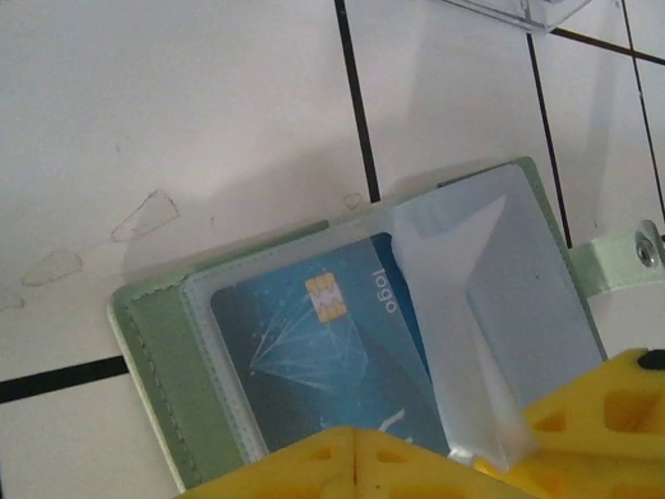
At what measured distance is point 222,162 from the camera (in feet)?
0.395

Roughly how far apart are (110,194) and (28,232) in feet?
0.055

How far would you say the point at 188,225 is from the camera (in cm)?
11.3

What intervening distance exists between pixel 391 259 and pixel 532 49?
0.130 meters

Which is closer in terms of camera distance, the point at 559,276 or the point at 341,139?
the point at 341,139

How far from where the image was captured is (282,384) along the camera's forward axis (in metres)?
0.114

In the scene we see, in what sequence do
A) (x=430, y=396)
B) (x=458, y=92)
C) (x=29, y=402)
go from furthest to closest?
1. (x=458, y=92)
2. (x=430, y=396)
3. (x=29, y=402)

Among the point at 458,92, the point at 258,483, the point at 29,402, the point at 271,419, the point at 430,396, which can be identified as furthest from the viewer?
the point at 458,92

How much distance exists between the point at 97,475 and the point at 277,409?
0.038m

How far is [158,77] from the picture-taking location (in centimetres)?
11.5

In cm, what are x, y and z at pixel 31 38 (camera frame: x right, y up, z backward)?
(-5.9, 4.1, -10.1)

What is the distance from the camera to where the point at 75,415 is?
94 millimetres

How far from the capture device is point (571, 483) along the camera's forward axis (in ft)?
0.269

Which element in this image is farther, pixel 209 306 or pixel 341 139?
pixel 341 139

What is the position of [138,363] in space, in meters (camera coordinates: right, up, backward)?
(-0.039, -0.023, -0.101)

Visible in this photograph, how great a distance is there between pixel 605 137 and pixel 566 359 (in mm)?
120

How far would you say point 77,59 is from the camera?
0.345ft

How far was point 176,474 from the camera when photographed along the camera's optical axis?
10.1cm

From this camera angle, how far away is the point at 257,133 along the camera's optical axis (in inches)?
5.00

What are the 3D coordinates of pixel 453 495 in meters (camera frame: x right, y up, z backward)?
(0.017, -0.035, -0.069)

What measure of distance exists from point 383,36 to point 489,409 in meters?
0.117

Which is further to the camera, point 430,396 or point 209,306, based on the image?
point 430,396

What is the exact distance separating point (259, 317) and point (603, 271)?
0.460ft
